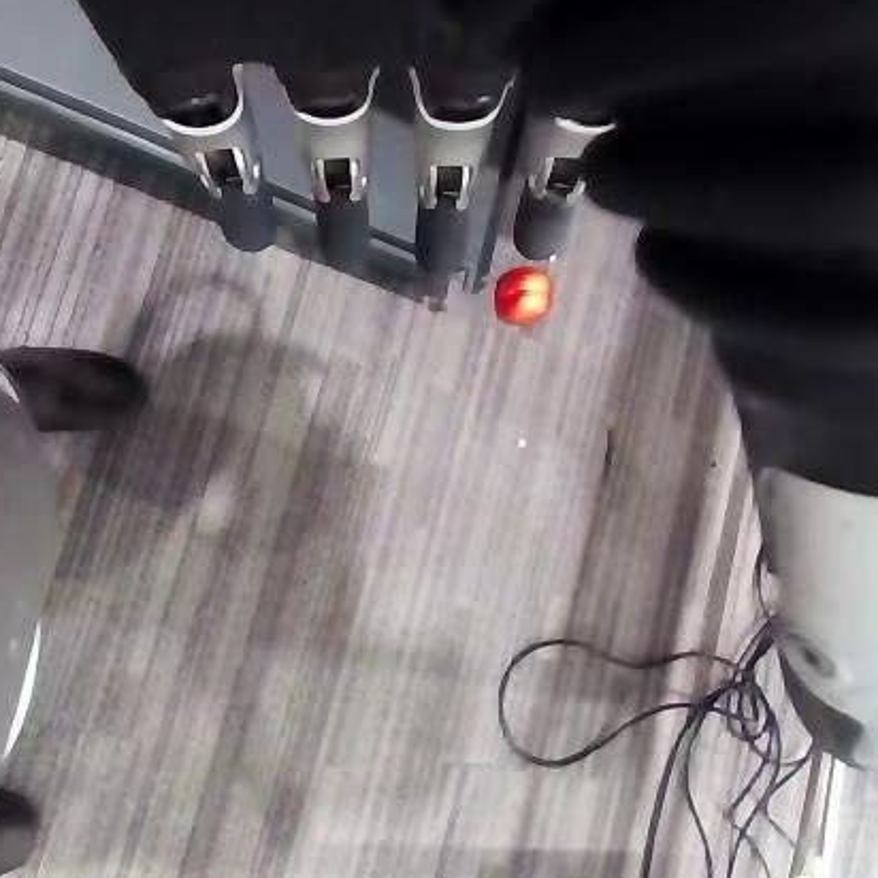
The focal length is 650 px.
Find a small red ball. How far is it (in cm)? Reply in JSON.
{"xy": [527, 288], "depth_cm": 65.0}
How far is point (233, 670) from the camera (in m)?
0.596
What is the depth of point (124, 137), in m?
0.442
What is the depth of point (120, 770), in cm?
56.1
